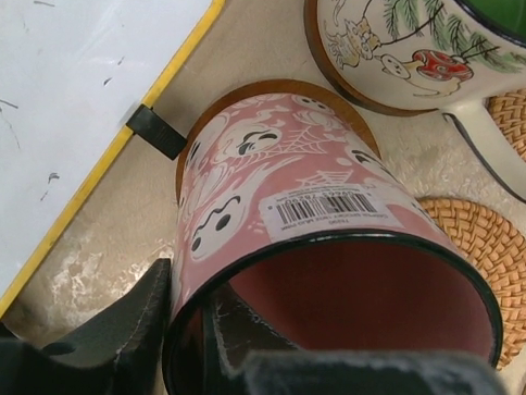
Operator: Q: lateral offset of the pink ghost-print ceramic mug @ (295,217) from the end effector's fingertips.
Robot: right by 2.7 cm
